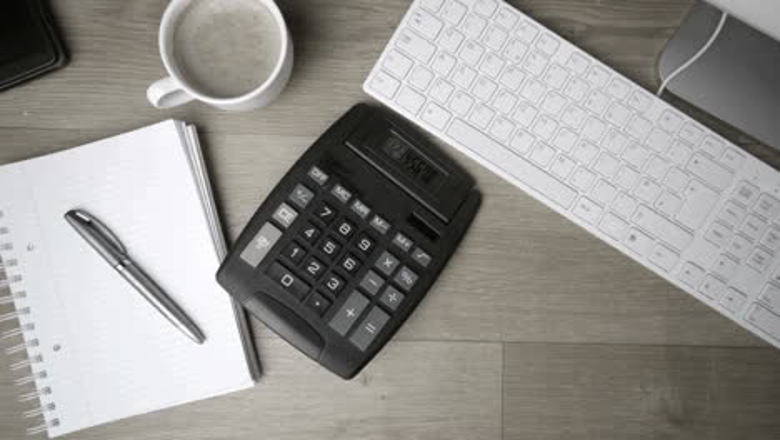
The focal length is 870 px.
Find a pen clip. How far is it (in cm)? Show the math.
Location: (102, 230)
Edge pixels: (75, 210), (125, 250)
Apparent size = √((125 − 75)² + (250 − 210)²) = 64 px
Real size ≈ 4.8 cm
Distance from the camera = focal length × real size ÷ apparent size = 870 × 4.8 ÷ 64 = 65.2 cm
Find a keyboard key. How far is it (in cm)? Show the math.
Location: (512, 164)
Edge pixels: (450, 125), (572, 202)
Apparent size = √((572 − 450)² + (202 − 125)²) = 144 px
Real size ≈ 10.7 cm
Distance from the camera = focal length × real size ÷ apparent size = 870 × 10.7 ÷ 144 = 64.6 cm
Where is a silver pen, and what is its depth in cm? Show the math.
Location: (130, 270)
Edge pixels: (70, 210), (202, 342)
Apparent size = √((202 − 70)² + (342 − 210)²) = 187 px
Real size ≈ 13.9 cm
Distance from the camera = focal length × real size ÷ apparent size = 870 × 13.9 ÷ 187 = 64.7 cm
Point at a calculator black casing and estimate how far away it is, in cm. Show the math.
Location: (377, 194)
Edge pixels: (274, 330), (430, 144)
Apparent size = √((430 − 274)² + (330 − 144)²) = 243 px
Real size ≈ 18.1 cm
Distance from the camera = focal length × real size ÷ apparent size = 870 × 18.1 ÷ 243 = 64.8 cm
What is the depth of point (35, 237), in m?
0.659
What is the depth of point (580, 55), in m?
0.648
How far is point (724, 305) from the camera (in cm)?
63.5
